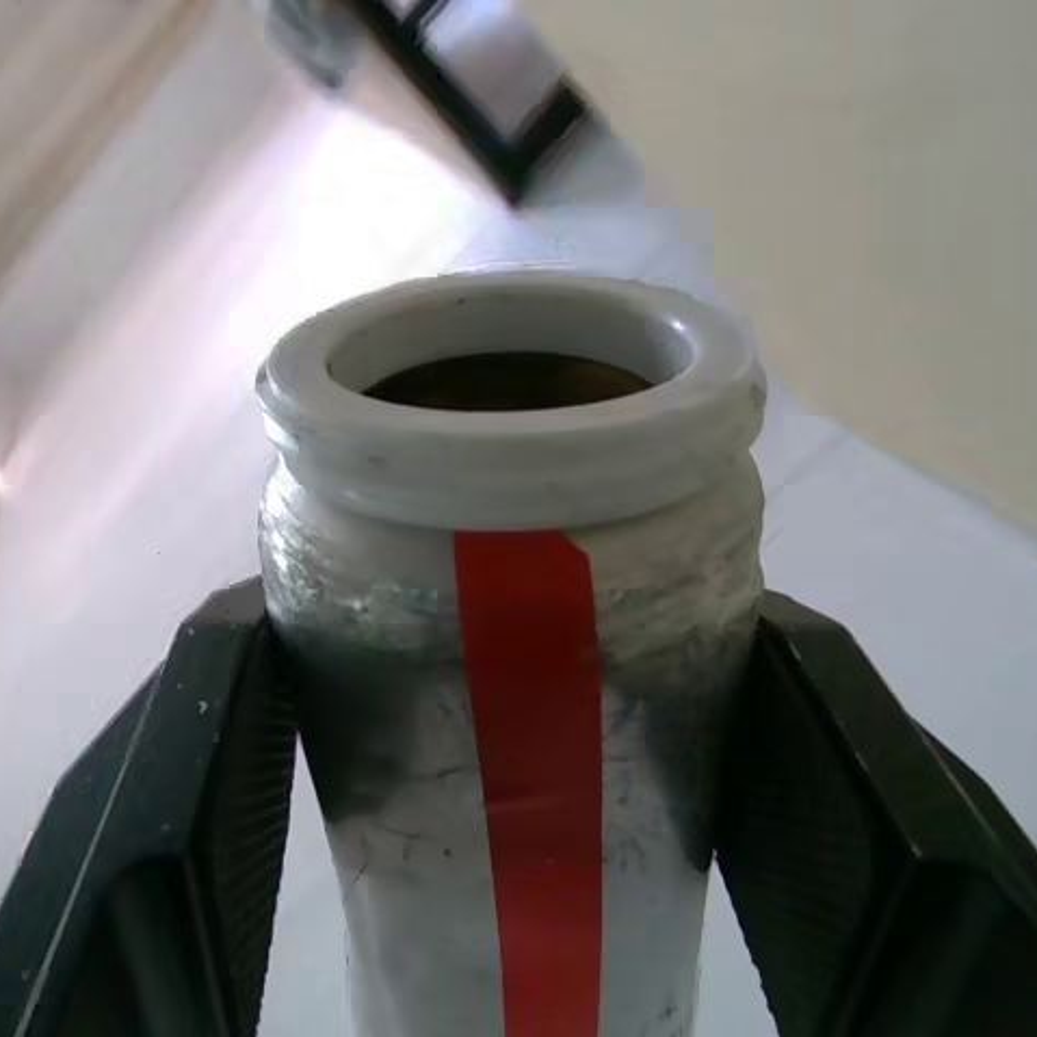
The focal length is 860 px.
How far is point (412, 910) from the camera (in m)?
0.083
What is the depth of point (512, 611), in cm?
6.4
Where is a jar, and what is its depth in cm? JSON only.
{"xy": [512, 509], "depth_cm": 6.2}
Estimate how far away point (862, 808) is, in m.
0.062
